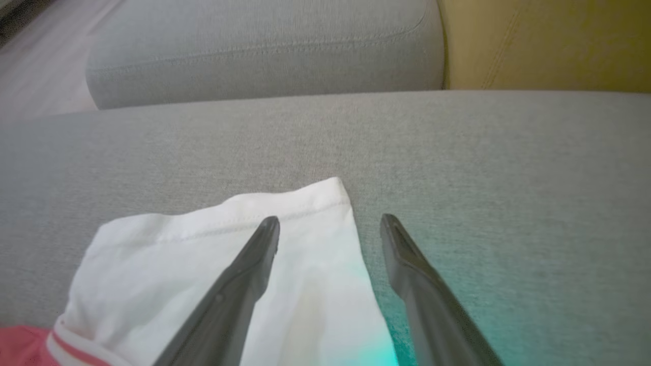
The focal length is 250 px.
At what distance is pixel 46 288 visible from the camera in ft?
0.432

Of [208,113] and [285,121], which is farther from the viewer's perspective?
[208,113]

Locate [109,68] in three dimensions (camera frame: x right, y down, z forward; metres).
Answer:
(-0.327, -0.203, 0.363)

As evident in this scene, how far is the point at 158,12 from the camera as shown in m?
0.356

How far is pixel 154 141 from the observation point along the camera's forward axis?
0.614 feet

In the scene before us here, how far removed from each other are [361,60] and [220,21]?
195 millimetres

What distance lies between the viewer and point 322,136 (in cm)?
16.1

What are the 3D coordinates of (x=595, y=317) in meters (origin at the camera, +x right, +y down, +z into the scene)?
(0.103, 0.044, 0.090)

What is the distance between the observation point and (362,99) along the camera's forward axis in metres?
0.179

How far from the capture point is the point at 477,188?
12.4 centimetres

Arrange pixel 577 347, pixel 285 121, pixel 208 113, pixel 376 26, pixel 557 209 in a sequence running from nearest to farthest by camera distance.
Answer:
pixel 577 347 → pixel 557 209 → pixel 285 121 → pixel 208 113 → pixel 376 26

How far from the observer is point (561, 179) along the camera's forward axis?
0.398ft

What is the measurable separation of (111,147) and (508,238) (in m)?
0.271

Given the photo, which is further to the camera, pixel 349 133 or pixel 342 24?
pixel 342 24

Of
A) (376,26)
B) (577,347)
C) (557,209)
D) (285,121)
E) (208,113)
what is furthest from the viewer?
(376,26)

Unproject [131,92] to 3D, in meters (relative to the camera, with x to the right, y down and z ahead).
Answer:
(-0.296, -0.170, 0.372)

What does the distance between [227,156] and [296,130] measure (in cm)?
4.9

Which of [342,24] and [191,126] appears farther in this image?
[342,24]

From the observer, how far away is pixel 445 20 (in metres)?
0.304

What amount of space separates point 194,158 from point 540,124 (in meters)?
0.218

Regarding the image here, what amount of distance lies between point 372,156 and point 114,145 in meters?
0.202

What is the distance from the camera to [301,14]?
11.90 inches

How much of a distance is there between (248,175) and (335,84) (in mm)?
229
